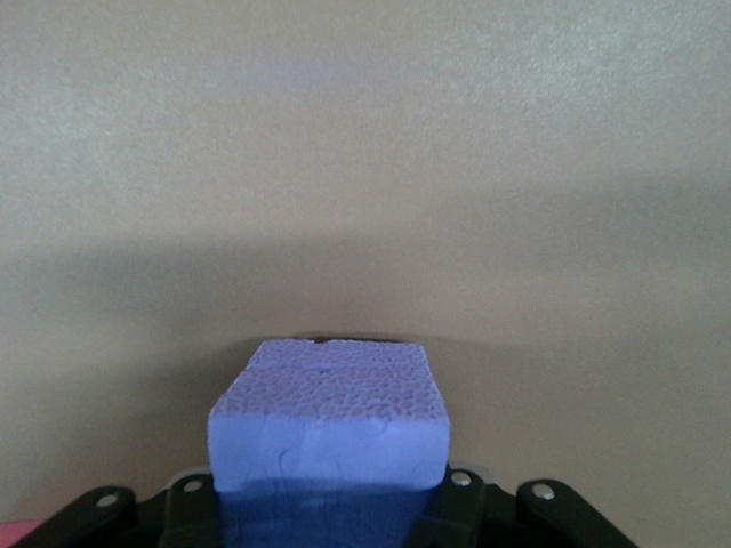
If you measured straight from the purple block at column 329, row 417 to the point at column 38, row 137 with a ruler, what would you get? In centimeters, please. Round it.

15 cm.

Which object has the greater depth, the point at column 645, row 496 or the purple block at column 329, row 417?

The point at column 645, row 496.

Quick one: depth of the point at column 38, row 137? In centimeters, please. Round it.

16 cm.

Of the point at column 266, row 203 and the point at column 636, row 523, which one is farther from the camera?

The point at column 636, row 523.

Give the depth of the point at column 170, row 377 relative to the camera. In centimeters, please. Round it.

18 cm.

